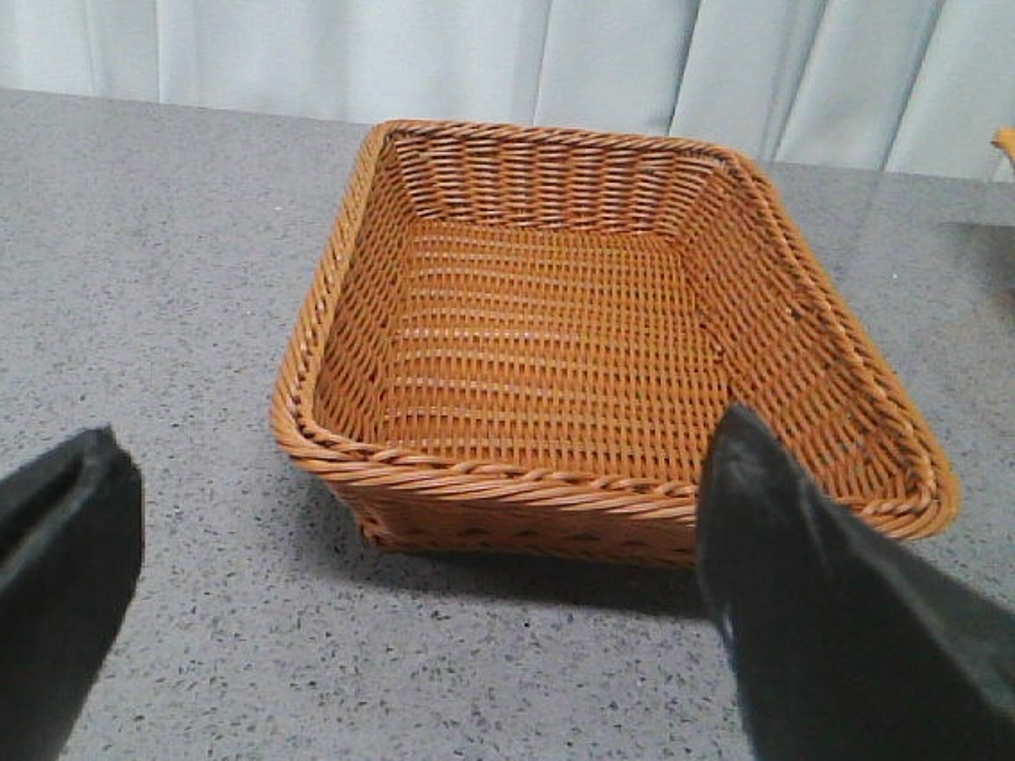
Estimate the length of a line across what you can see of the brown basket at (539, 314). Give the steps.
Physical size ≈ 24.2 cm
Edges: (296, 328), (883, 361)
Size in pixels = √((883 - 296)² + (361 - 328)²) = 588 px
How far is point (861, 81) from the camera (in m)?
0.721
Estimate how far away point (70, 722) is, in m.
0.088
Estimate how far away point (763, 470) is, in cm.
9.3
